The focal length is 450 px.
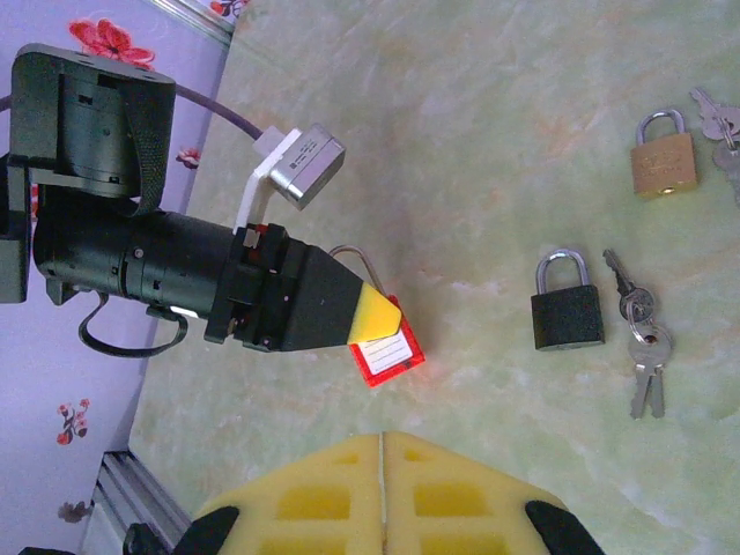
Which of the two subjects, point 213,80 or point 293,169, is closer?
point 293,169

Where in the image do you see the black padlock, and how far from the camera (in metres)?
(567,305), 0.217 metres

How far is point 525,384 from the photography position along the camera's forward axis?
23.6 centimetres

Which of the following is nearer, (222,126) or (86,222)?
(86,222)

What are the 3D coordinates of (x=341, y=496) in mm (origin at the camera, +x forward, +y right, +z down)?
(71, -5, 34)

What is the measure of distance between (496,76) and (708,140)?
0.141m

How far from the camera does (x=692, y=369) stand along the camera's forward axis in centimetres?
18.5

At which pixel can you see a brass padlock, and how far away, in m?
(661, 156), 0.205 m

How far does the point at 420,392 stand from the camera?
285 mm

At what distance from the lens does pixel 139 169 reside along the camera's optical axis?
0.731 feet

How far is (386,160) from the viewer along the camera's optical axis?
0.363 m

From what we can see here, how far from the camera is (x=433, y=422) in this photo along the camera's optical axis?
0.893ft

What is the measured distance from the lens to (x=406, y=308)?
1.019ft

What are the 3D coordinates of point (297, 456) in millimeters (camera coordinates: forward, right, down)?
(358, -60, 142)

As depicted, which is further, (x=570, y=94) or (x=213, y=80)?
(x=213, y=80)

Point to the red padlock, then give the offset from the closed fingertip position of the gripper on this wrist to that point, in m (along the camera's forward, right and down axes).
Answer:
(390, 357), offset (0.179, 0.008, 0.011)

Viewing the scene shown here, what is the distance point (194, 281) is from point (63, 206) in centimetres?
7.6

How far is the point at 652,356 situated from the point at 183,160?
2.522 ft

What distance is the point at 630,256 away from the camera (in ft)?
0.700

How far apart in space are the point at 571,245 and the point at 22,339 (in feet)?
2.368
